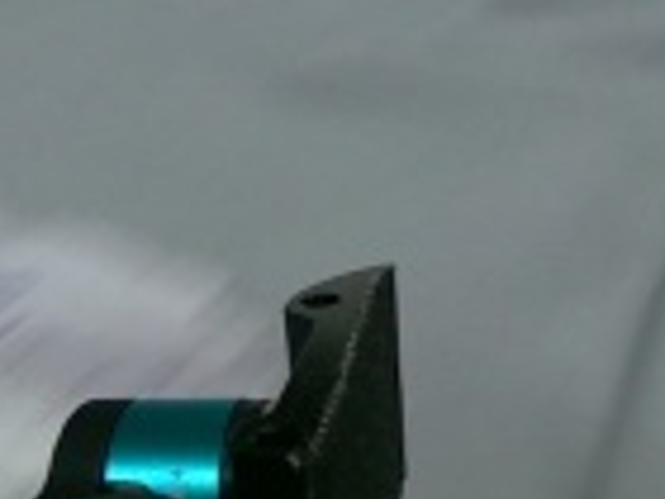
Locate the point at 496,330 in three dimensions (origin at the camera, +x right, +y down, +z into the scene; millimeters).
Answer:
(32, 16, 199)

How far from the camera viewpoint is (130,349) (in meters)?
0.212

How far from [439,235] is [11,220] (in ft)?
0.307

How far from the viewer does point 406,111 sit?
24.1 centimetres

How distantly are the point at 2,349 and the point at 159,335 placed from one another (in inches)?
1.23

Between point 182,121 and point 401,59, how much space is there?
53 mm

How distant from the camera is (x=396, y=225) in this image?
22.0 centimetres

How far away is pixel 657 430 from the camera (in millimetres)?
179

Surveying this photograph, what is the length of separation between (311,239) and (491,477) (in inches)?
2.67

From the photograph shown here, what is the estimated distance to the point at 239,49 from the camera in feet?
0.867

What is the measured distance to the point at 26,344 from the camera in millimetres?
217

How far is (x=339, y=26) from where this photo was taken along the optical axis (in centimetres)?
26.4

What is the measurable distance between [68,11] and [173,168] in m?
0.067

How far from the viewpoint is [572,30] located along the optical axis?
250 millimetres

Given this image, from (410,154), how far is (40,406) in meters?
0.092

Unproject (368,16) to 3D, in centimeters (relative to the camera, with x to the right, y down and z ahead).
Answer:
(1.0, -5.7, 26.5)

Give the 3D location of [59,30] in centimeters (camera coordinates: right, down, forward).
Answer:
(-6.6, -5.4, 28.0)

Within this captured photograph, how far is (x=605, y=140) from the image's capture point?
0.738 ft
